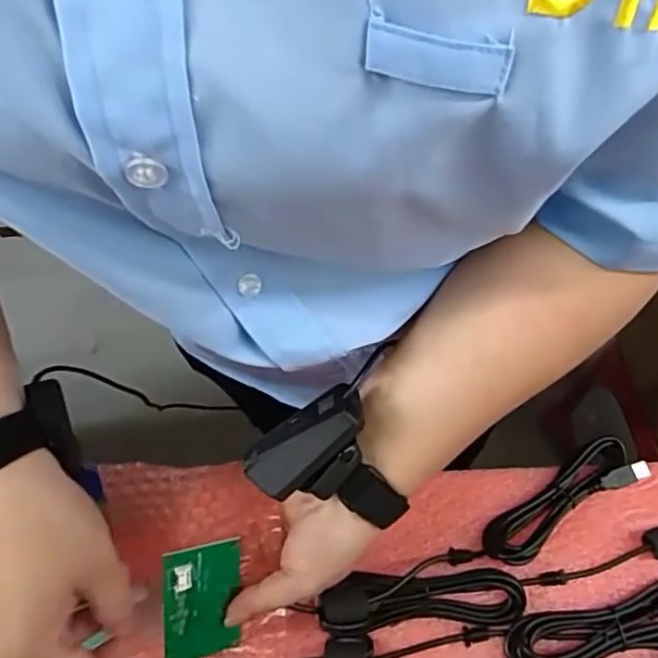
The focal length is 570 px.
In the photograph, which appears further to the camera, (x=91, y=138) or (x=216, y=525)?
(x=216, y=525)

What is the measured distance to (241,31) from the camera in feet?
0.472

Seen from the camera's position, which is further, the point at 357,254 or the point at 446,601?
the point at 446,601

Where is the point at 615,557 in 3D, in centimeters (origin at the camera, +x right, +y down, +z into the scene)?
(21.9, 17.5, 41.0)

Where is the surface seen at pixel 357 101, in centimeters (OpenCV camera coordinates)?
(0.8, -5.9, 14.8)

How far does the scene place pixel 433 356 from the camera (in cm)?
31.3

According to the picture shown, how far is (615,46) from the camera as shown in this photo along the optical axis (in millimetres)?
132

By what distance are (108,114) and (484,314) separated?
0.201m

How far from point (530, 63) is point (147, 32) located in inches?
3.73

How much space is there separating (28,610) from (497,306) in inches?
10.61

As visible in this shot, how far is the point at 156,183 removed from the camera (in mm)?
180

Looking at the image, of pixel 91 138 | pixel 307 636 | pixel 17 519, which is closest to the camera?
pixel 91 138

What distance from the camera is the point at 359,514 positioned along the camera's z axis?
13.07 inches

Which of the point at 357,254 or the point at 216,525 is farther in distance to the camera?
the point at 216,525

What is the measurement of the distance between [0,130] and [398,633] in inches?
15.38

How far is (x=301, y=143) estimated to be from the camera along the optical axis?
0.159 meters

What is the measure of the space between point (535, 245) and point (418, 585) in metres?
0.268

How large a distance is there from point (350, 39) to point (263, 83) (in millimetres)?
26

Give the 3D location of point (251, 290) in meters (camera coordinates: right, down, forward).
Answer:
(-0.034, -0.018, 0.275)

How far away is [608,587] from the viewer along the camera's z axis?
0.399 metres

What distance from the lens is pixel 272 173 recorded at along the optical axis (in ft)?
0.557

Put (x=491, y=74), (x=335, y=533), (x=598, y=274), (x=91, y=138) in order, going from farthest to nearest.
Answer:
(x=335, y=533), (x=598, y=274), (x=91, y=138), (x=491, y=74)

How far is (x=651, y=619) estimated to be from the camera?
373mm
